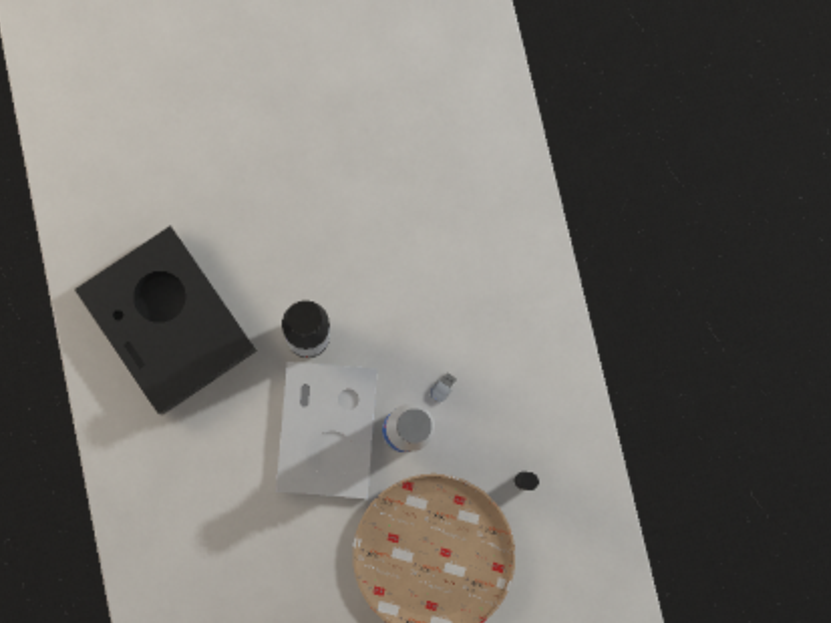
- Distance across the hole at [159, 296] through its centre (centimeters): 5.2
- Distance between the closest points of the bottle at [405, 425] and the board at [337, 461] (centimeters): 0.9
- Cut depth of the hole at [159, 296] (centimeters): 2.7
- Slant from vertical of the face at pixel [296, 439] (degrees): 90
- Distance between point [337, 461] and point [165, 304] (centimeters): 23.4
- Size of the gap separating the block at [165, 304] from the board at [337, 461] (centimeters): 3.3
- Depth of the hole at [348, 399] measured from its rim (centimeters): 0.4
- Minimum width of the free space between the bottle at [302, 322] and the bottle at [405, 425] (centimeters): 9.1
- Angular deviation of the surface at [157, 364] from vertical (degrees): 90
